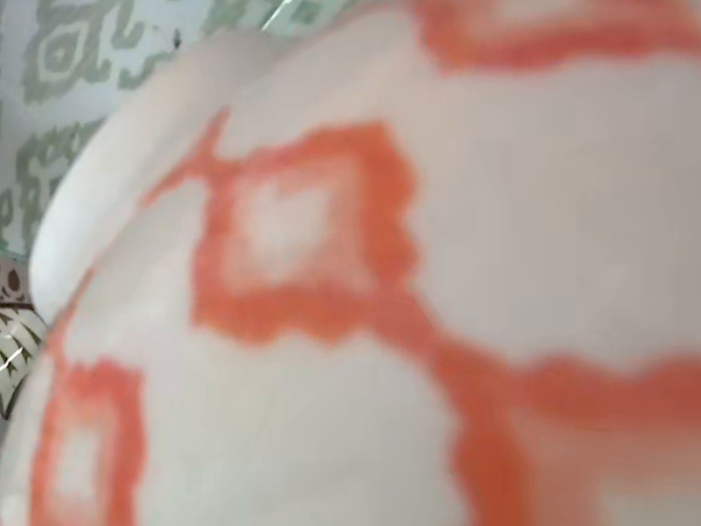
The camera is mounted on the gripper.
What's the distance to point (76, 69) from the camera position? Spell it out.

sixteen centimetres

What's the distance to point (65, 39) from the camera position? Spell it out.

fifteen centimetres

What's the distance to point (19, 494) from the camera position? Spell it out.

six centimetres

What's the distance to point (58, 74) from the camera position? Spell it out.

fifteen centimetres

